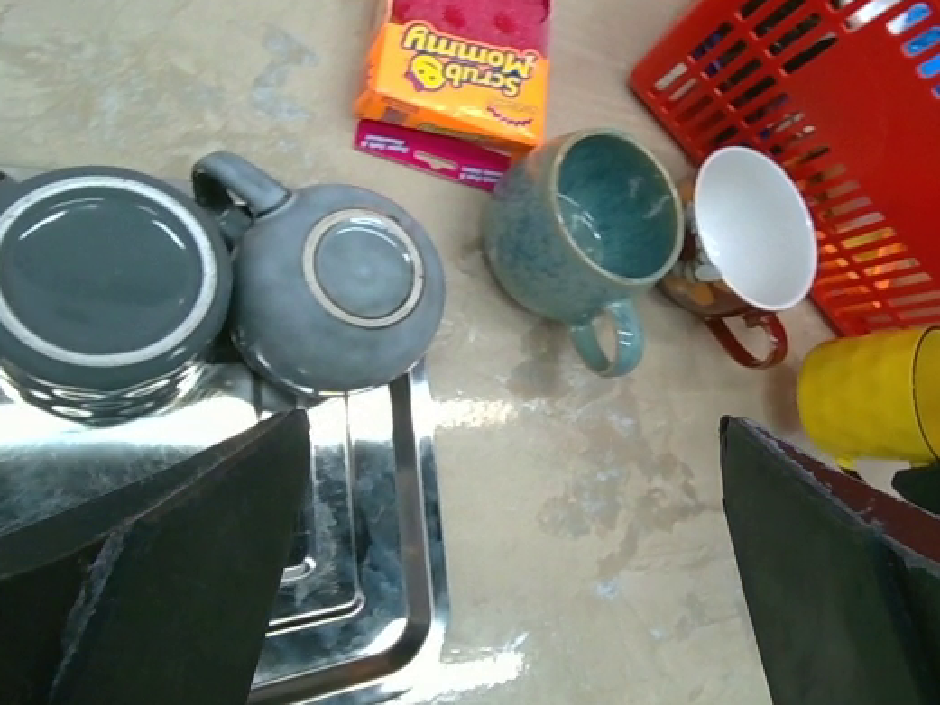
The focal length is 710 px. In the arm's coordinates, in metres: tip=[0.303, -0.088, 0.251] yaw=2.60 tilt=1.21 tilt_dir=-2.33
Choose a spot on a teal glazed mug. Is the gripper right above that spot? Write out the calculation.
Teal glazed mug: pixel (585, 217)
Spot straight below the gripper: (283, 492)
Error right in the image ≈ 0.170 m
Error up in the image ≈ 0.184 m
Image right, in the arm's axes = (cos(yaw), sin(yaw)) = (cos(2.60), sin(2.60)) = (-0.857, 0.516)
Image up, in the arm's axes = (-sin(yaw), cos(yaw)) = (-0.516, -0.857)
Move = error right × image right + error up × image up = 0.170 × (-0.857, 0.516) + 0.184 × (-0.516, -0.857) = (-0.241, -0.070) m
Target = tip + move = (0.303, -0.088) + (-0.241, -0.070) = (0.062, -0.158) m
Distance to move = √((-0.241)² + (-0.070)²) = 0.251 m
Lined up (within 0.02 m)? 0.251 ≥ 0.02, so no
